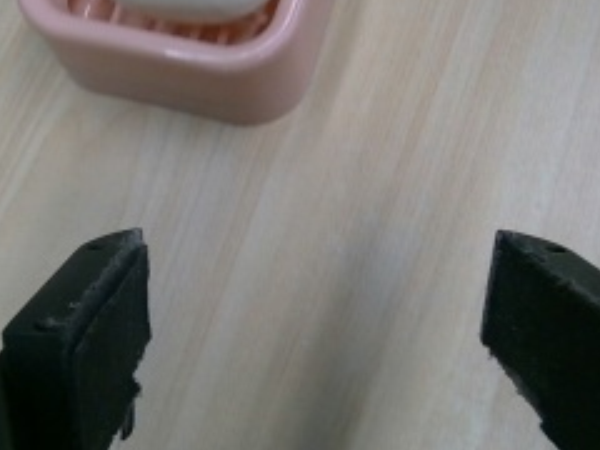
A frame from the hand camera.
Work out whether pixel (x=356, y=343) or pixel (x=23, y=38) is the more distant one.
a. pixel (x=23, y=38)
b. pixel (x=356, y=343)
a
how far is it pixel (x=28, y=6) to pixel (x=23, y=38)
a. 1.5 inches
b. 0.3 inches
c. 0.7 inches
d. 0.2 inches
a
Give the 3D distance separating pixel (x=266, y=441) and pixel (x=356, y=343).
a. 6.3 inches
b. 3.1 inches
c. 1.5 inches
c
